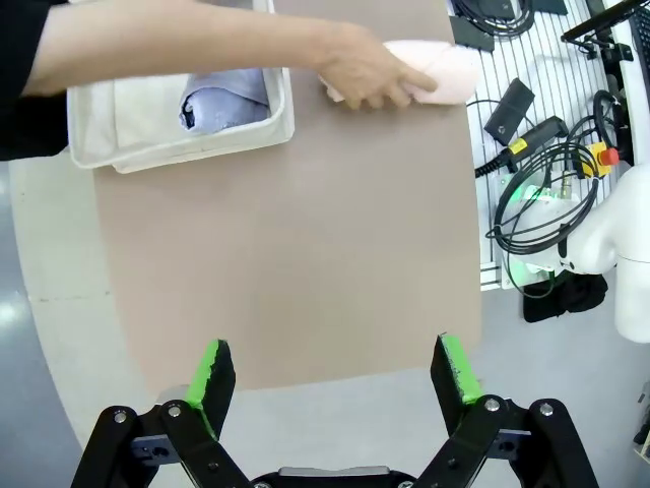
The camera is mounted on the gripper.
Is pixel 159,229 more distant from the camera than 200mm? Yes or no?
yes
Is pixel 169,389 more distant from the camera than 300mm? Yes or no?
yes
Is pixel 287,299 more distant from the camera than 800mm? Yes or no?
no
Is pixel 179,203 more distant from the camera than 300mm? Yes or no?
yes
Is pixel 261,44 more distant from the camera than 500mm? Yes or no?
no
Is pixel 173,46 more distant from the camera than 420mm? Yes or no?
no
